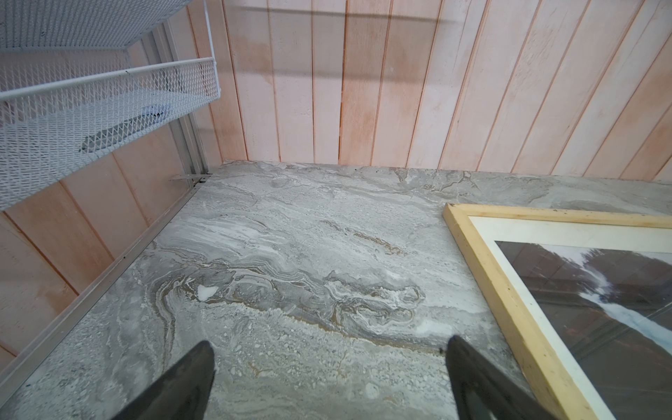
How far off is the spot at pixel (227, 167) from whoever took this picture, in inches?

I'd estimate 18.0 inches.

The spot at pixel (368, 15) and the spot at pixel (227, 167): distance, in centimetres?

34.0 centimetres

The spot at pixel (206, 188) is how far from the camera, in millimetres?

Approximately 400 millimetres.

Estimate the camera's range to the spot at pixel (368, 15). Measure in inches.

The camera is 14.1 inches from the spot at pixel (368, 15).

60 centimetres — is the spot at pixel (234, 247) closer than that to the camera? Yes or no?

yes

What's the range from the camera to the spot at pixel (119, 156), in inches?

Looks like 13.0 inches.

